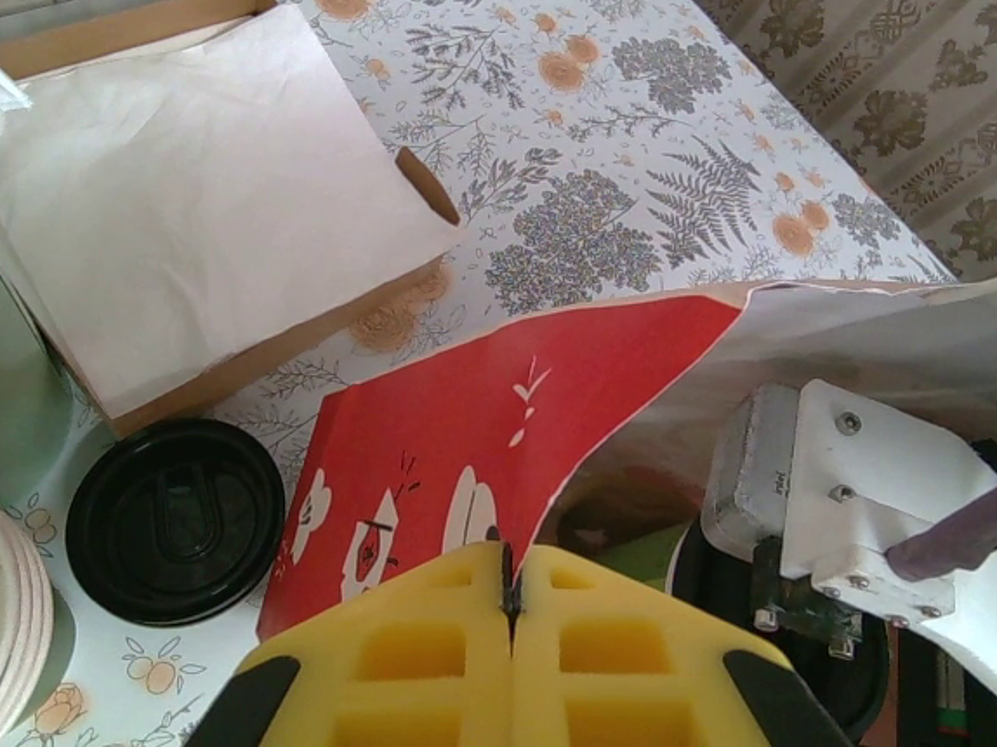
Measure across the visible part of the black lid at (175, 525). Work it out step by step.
Physical size ~ 8.9 cm
Opposite edges: (175, 421), (175, 624)
Size in the image = 624 - 421 = 203 px
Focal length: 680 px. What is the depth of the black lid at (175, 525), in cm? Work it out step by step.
Distance from the camera = focal length * physical size / size in the image = 680 * 8.9 / 203 = 29.8 cm
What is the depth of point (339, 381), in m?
0.386
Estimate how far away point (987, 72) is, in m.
0.584
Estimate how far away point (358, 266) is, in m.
0.356
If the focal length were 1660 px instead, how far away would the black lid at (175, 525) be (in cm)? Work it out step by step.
Distance from the camera = focal length * physical size / size in the image = 1660 * 8.9 / 203 = 72.8 cm
